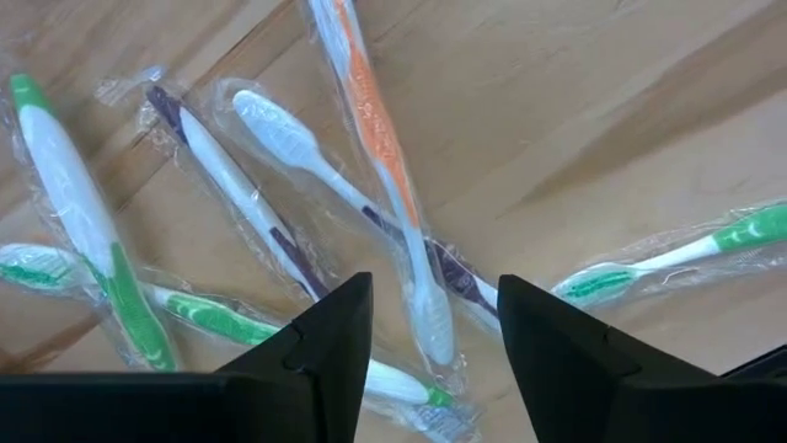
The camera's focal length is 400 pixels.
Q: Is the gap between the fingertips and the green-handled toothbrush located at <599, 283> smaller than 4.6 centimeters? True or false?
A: False.
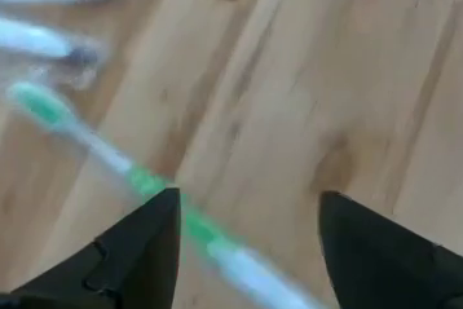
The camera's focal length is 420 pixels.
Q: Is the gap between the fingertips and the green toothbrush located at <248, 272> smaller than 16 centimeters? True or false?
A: True.
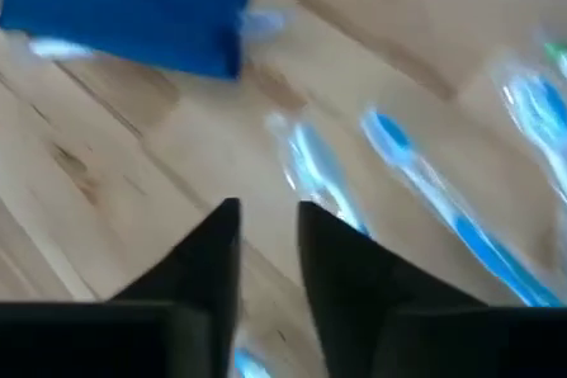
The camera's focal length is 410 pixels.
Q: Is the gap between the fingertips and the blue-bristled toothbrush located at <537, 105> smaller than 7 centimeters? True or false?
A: False.
